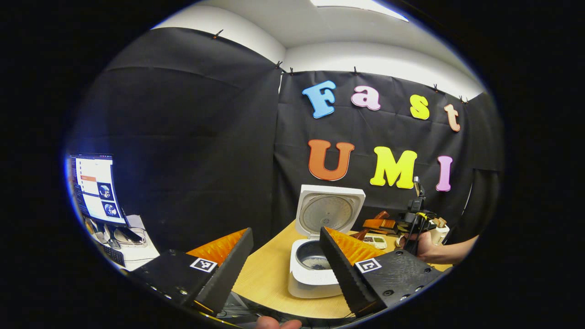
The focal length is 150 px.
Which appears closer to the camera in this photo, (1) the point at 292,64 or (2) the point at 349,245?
(2) the point at 349,245

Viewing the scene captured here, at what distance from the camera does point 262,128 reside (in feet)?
2.978

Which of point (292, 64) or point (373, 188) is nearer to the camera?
point (373, 188)

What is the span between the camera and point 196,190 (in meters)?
0.612

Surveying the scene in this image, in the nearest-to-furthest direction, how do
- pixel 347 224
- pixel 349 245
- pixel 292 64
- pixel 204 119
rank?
pixel 349 245 → pixel 347 224 → pixel 204 119 → pixel 292 64

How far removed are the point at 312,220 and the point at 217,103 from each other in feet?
2.486

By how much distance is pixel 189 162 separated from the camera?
576mm

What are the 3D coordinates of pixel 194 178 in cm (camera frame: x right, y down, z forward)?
(-47.8, 7.4, 60.0)

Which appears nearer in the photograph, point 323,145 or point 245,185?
point 245,185

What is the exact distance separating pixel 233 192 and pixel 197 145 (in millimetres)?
369

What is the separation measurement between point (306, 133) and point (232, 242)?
0.950 m

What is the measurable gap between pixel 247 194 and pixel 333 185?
0.558 metres

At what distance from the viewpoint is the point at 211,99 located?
23.24 inches

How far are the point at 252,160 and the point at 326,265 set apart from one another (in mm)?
749

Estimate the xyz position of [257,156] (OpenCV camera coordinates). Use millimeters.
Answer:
(-217, -62, 902)

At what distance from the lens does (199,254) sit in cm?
7.5

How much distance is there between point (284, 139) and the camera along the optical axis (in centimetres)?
100.8

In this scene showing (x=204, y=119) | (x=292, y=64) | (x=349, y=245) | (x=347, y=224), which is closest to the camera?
(x=349, y=245)

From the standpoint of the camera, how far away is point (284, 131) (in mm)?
1006

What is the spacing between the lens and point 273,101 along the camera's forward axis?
0.944 metres

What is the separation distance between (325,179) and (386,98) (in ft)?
2.592

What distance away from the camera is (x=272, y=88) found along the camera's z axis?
3.003 feet

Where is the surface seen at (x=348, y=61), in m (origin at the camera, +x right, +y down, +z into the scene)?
(0.467, -0.978, 0.843)
